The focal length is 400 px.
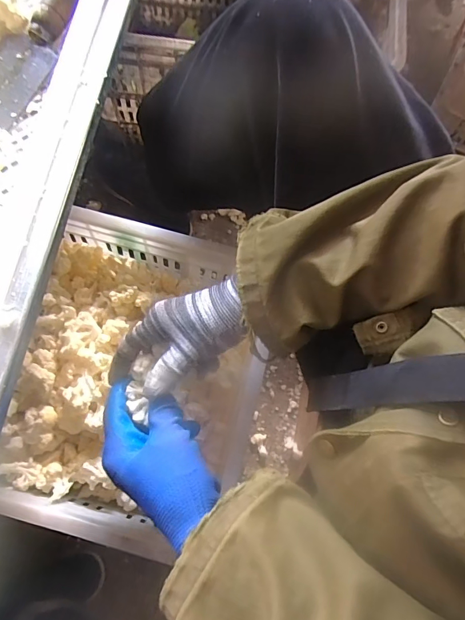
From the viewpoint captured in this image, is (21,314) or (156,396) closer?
(21,314)

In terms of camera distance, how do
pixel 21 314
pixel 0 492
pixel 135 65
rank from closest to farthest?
pixel 21 314, pixel 0 492, pixel 135 65

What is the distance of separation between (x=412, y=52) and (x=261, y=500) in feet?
3.847

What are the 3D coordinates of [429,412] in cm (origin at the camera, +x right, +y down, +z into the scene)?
(12.9, 6.7, 27.2)

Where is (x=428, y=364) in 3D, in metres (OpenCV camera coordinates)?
(0.129, 0.036, 0.274)

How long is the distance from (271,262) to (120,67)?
542 millimetres

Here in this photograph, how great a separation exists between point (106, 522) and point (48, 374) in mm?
176

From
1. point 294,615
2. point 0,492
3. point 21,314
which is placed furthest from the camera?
point 0,492

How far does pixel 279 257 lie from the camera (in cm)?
32.7

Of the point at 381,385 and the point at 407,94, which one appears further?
the point at 407,94

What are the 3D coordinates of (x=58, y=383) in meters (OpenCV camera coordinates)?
(-0.214, 0.090, 0.486)

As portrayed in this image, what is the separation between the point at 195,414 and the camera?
522 mm

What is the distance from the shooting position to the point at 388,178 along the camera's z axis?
34.6 cm

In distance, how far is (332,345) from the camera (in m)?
0.379

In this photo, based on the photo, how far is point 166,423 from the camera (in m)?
0.339

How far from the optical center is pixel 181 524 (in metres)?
0.291

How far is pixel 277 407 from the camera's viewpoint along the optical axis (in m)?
0.728

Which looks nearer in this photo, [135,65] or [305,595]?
[305,595]

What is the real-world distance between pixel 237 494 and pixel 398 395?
140 mm

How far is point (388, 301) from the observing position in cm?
33.0

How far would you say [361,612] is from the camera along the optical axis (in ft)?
0.816

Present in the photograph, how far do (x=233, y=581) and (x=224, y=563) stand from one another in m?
0.012

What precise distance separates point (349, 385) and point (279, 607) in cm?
15.9
